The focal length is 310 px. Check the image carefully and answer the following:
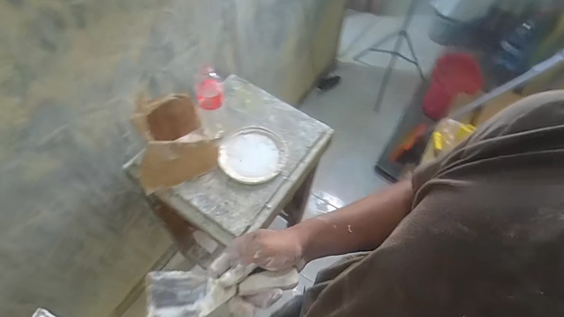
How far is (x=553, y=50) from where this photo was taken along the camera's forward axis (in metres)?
2.05

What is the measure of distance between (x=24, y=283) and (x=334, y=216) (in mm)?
893

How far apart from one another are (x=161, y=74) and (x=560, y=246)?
91.4cm

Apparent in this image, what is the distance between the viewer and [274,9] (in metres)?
1.23

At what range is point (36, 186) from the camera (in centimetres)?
70.5

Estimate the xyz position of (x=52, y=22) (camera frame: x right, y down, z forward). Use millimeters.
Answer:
(-426, -253, 572)

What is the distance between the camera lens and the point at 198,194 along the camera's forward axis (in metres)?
0.76

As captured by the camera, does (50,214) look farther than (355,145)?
No

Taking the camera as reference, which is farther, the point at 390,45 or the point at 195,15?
the point at 390,45

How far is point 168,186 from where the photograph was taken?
71.4 cm

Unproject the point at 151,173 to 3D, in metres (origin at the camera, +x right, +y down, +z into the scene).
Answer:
(-0.288, 0.033, 0.678)

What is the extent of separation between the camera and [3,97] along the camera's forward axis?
556 mm

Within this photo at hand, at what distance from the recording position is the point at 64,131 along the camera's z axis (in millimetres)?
694

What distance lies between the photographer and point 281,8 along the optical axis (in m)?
1.25

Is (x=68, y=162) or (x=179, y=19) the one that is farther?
(x=179, y=19)

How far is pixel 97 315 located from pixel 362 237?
1.17 m

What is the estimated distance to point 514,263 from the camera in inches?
7.28

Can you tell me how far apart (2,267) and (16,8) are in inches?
23.51

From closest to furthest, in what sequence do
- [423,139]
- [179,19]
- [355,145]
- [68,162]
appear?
[68,162] < [179,19] < [423,139] < [355,145]

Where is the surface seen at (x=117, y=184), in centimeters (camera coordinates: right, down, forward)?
(-49.4, 7.9, 92.9)

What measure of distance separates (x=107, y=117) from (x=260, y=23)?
0.76 m

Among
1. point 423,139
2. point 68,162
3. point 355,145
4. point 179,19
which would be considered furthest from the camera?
point 355,145

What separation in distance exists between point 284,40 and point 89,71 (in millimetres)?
942
